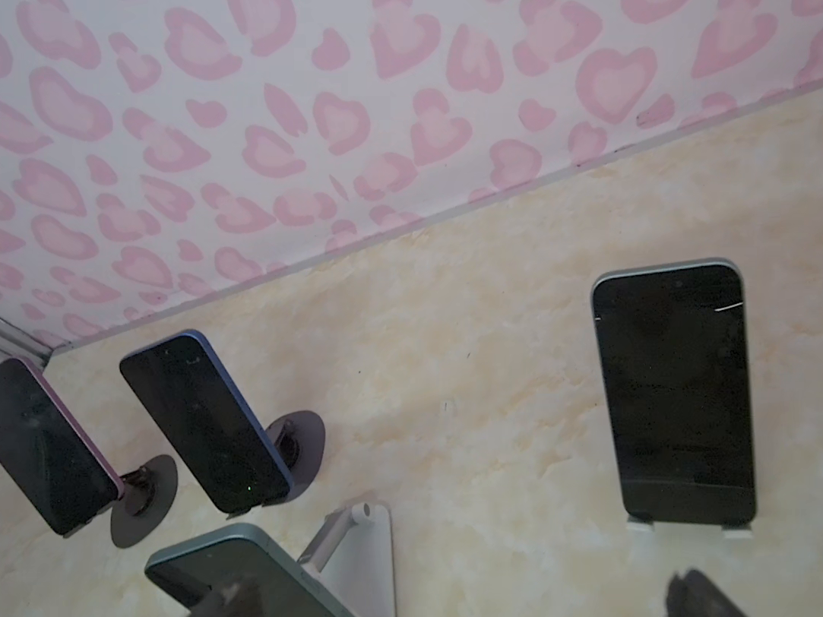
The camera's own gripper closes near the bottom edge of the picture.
TCP lateral offset to the white stand at (738, 533): 0.168 m to the right.
fingers to the white stand at (738, 533) forward along the tool axis: 0.151 m.
